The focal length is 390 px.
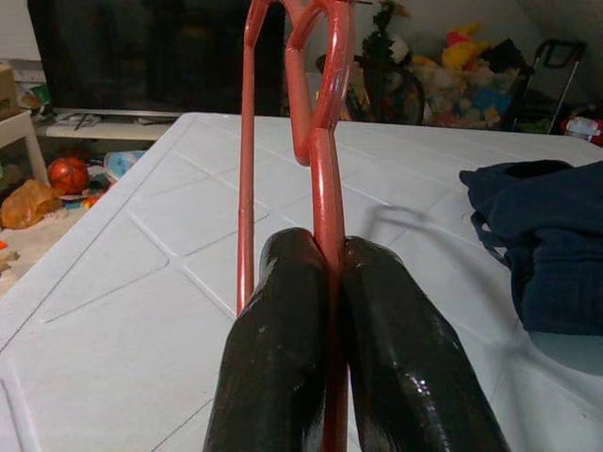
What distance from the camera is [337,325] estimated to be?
8.6cm

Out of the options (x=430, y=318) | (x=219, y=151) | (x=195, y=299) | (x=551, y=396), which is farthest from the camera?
(x=219, y=151)

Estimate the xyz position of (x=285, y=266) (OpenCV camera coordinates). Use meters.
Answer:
(-0.004, 0.008, 0.073)

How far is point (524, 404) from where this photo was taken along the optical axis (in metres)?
0.210

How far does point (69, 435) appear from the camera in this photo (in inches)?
6.85

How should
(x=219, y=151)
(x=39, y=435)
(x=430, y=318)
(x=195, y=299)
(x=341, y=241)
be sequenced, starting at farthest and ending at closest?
(x=219, y=151) → (x=195, y=299) → (x=39, y=435) → (x=341, y=241) → (x=430, y=318)

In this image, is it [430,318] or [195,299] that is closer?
[430,318]

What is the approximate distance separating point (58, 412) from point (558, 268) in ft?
0.915

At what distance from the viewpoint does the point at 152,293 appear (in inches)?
10.40

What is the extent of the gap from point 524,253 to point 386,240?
0.123m

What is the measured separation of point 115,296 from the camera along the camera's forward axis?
259 mm

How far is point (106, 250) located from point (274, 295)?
286mm

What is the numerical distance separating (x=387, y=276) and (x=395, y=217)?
1.100 ft

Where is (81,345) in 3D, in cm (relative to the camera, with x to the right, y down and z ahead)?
(-12.8, 6.9, 22.0)

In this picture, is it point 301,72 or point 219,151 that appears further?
point 219,151

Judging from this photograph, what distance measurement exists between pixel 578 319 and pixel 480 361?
0.061m

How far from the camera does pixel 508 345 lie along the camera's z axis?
0.249m

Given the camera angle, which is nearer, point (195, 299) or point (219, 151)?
point (195, 299)

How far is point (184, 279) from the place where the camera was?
0.281 m

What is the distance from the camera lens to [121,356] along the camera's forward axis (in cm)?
21.5

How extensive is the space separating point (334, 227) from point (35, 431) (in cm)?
18.0

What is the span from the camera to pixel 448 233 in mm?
380

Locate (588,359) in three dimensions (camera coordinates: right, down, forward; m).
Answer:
(0.181, 0.086, 0.245)
